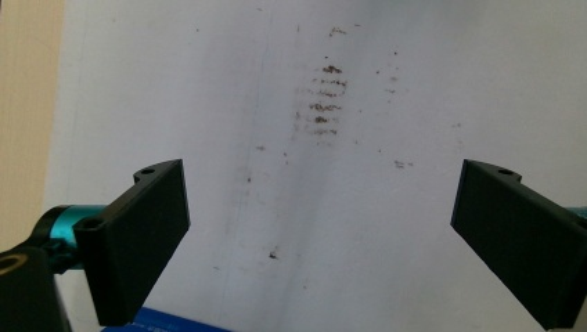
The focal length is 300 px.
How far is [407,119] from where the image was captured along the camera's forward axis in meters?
0.264

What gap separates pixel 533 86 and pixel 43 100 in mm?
470

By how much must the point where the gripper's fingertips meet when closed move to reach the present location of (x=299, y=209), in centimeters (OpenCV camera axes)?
(-0.4, 3.3, 16.8)

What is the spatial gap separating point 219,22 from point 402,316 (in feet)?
1.054

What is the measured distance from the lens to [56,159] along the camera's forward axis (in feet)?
0.997

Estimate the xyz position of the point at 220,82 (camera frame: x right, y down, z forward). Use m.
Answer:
(-0.068, -0.078, 0.279)

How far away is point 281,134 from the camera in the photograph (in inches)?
10.90

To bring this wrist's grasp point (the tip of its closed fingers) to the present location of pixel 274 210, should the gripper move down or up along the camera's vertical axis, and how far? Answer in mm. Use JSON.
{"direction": "down", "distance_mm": 35}

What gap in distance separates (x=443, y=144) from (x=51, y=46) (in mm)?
399

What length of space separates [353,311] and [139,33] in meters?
0.334

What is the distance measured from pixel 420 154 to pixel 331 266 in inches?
5.15

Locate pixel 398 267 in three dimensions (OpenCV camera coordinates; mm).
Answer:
(96, 94, 277)

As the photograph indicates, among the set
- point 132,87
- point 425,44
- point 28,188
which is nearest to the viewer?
point 425,44

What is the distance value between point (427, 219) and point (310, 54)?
0.181 meters

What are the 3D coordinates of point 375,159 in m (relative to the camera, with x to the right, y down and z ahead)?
(0.074, -0.006, 0.270)

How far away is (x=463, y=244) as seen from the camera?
26.9cm

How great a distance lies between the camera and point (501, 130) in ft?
0.845

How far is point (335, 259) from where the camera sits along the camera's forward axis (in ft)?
0.924

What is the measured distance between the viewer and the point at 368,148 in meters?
0.270

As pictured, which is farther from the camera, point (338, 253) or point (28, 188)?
point (28, 188)

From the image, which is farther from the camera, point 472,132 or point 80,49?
point 80,49

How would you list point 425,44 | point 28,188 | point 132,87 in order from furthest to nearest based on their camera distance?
1. point 28,188
2. point 132,87
3. point 425,44

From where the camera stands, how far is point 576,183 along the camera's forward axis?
0.256 meters

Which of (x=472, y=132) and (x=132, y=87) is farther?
(x=132, y=87)

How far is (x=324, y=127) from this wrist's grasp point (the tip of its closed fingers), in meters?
0.165

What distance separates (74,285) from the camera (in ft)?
1.026

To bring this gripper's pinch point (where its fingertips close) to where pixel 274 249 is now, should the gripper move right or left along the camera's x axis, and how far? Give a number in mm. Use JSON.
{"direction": "left", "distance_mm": 27}
